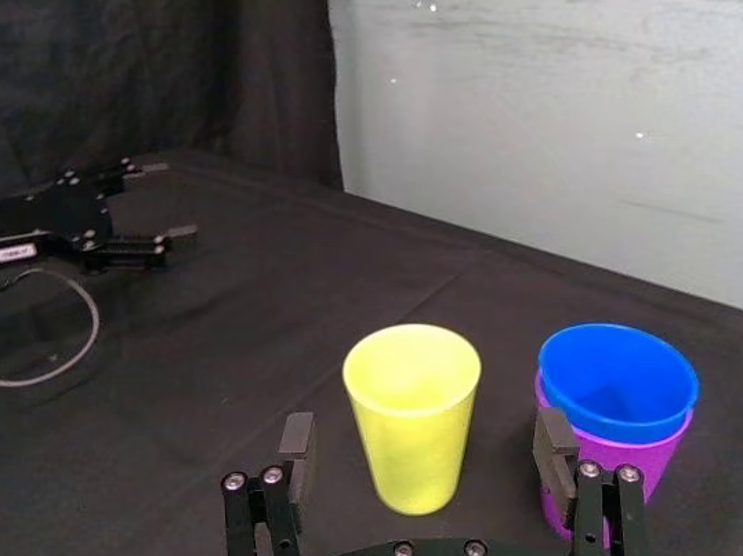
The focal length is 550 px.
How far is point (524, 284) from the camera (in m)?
0.462
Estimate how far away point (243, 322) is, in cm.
43.8
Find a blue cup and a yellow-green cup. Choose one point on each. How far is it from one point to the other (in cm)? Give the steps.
Blue cup: pixel (623, 384), depth ≈ 26.4 cm
Yellow-green cup: pixel (410, 375), depth ≈ 29.1 cm
Difference across the image ≈ 10.3 cm
Depth difference = 29.1 - 26.4 = 2.7 cm
Total distance = √(difference across the image² + depth difference²) = √(10.3² + 2.7²) = 10.6 cm
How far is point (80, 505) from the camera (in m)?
0.293
